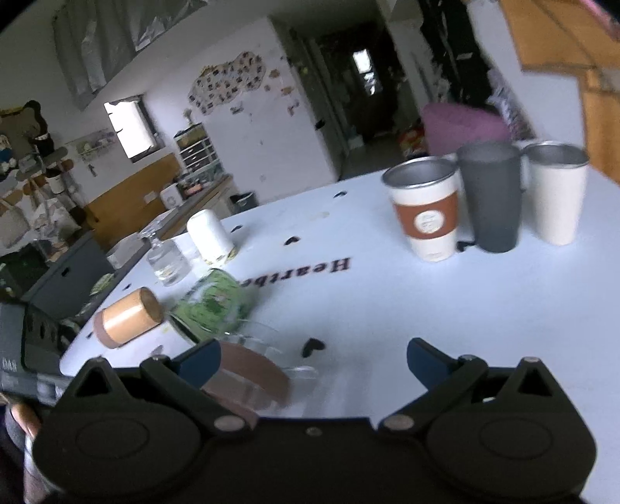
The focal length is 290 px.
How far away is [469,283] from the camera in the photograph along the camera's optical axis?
264 mm

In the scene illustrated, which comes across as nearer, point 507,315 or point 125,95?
point 507,315

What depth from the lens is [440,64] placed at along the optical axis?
90.4 cm

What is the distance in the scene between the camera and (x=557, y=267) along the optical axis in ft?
0.734

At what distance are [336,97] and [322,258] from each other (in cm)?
425.1

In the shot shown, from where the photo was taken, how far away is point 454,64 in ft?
2.536

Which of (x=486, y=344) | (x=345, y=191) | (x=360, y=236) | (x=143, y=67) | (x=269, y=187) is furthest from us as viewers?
(x=269, y=187)

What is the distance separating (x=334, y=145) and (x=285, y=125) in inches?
31.19

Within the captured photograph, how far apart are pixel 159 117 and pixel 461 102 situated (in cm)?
319.2

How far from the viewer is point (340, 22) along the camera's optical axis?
288.2 cm

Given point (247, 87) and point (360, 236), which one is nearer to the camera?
point (360, 236)

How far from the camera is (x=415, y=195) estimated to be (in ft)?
0.857

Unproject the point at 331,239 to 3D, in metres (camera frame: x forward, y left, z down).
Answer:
(0.441, -0.023, -0.045)

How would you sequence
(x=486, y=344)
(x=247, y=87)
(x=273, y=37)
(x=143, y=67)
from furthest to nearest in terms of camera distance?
(x=247, y=87) → (x=273, y=37) → (x=143, y=67) → (x=486, y=344)

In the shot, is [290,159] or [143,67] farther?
[290,159]

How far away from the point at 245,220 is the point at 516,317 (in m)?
0.604

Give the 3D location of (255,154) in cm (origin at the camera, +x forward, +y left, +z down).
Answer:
(284.7, 64.6, -120.8)

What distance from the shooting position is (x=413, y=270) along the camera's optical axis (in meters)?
0.315

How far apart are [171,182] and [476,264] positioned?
3.281 metres

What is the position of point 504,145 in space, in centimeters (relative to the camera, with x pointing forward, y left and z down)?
(24.1, -20.2, -13.3)

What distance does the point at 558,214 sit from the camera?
221 mm

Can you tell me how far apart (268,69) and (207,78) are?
26.73 inches

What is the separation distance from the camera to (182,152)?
108.09 inches
